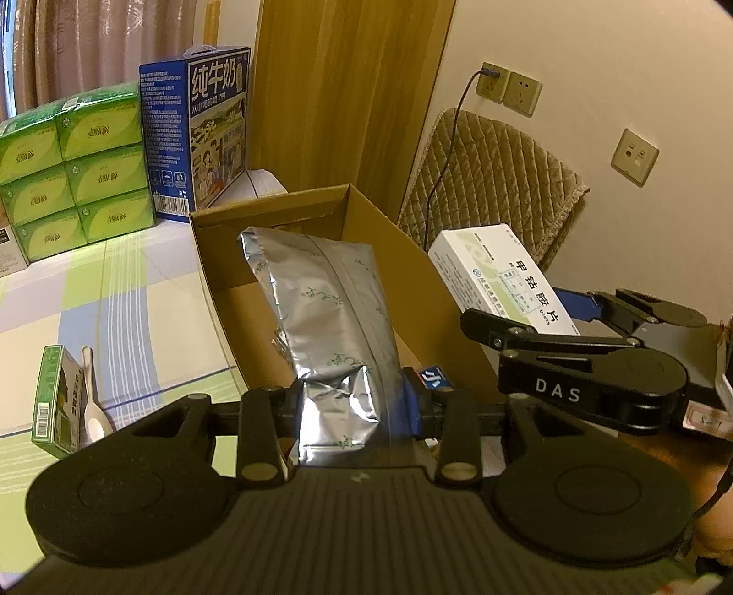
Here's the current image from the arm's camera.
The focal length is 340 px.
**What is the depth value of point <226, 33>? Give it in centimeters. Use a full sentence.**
The distance from the camera to point <226, 33> is 62.0 centimeters.

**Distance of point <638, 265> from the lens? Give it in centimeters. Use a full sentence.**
In this image, the depth of point <638, 265> is roughly 51.9 centimeters.

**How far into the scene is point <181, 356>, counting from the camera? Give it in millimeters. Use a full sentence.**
Point <181, 356> appears at a camera distance of 352 millimeters.

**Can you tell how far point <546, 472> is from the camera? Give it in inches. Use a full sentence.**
From the viewpoint of this photo, point <546, 472> is 2.1 inches away.

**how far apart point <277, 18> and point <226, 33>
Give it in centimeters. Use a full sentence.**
The distance from point <277, 18> to point <226, 33> is 26.2 centimeters.

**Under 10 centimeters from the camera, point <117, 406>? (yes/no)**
No

